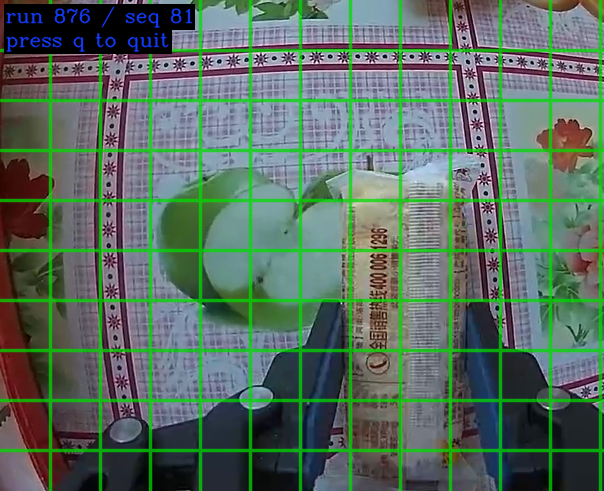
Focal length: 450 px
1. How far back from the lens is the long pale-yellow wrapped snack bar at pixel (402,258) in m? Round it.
0.11 m
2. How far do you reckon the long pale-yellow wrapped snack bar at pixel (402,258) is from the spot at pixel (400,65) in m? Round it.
0.07 m
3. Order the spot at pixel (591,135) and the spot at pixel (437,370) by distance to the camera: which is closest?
the spot at pixel (437,370)
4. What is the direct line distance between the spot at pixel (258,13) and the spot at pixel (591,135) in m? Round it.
0.13 m
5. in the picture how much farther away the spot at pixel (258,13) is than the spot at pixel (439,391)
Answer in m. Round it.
0.03 m
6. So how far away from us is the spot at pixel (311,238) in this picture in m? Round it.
0.13 m
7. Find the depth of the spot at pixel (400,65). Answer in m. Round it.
0.14 m
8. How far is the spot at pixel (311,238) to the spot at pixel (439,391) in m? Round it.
0.06 m
